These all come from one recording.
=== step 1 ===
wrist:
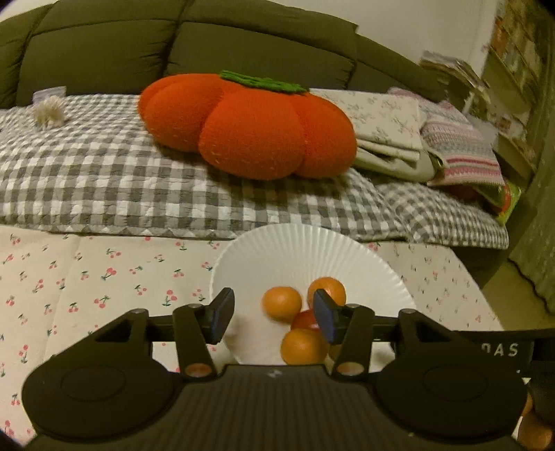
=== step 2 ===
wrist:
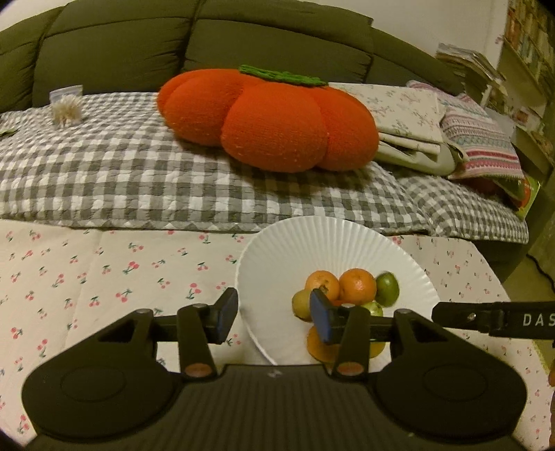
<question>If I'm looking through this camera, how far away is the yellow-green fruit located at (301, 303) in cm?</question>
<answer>22 centimetres</answer>
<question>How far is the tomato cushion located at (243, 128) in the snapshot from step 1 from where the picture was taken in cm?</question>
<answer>27 centimetres</answer>
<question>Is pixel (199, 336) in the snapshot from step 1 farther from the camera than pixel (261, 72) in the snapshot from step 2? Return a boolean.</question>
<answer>False</answer>
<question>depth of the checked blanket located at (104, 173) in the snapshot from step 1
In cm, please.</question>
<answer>26 centimetres</answer>
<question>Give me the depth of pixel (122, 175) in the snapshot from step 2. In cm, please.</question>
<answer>27 centimetres</answer>
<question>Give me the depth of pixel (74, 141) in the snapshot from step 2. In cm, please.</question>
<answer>28 centimetres</answer>
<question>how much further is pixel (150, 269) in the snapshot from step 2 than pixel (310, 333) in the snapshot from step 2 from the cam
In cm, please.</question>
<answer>6 centimetres</answer>
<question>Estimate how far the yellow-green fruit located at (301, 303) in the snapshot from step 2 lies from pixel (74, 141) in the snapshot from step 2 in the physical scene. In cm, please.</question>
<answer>38 centimetres</answer>
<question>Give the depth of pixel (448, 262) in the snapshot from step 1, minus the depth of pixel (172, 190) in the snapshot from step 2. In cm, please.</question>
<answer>11 centimetres</answer>
